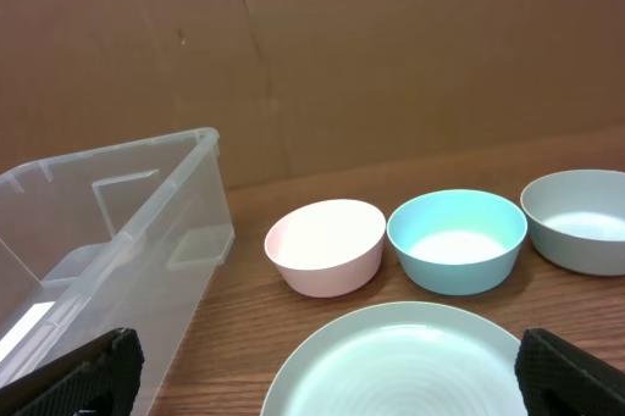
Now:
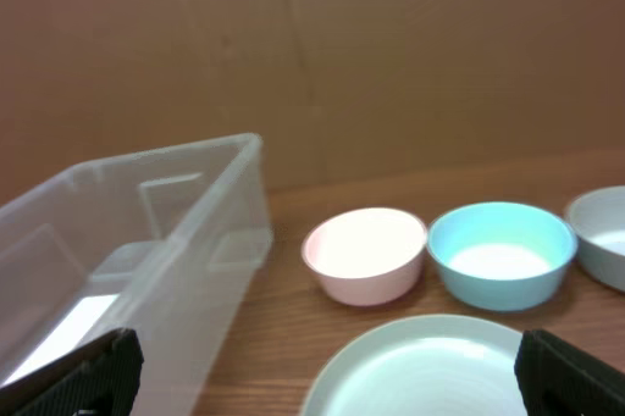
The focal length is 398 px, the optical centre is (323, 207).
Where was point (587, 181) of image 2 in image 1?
[540, 166]
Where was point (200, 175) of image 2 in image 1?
[156, 171]
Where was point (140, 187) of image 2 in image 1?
[93, 186]
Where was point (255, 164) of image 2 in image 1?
[212, 158]
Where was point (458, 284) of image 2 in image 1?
[418, 271]
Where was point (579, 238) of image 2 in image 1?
[531, 221]
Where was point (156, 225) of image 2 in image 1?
[110, 225]
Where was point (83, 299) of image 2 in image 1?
[32, 306]
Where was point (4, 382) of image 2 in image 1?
out of view
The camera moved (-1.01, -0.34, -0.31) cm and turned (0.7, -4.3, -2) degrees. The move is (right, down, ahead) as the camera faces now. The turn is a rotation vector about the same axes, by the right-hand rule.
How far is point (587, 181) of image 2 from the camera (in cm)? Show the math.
Same point in image 1: (540, 166)
Lens distortion: small
Corrected for the turn = (540, 166) rotated by (-0.7, 4.3, 2) degrees = (582, 178)
Shift in x = 582 - 587 = -5 px, too small to triangulate
Estimated depth ~ 48.7 cm
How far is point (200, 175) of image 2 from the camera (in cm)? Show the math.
Same point in image 1: (156, 171)
Lens distortion: small
Corrected for the turn = (156, 171) rotated by (-0.7, 4.3, 2) degrees = (191, 172)
Shift in x = 191 - 200 = -9 px, too small to triangulate
Estimated depth ~ 49.4 cm
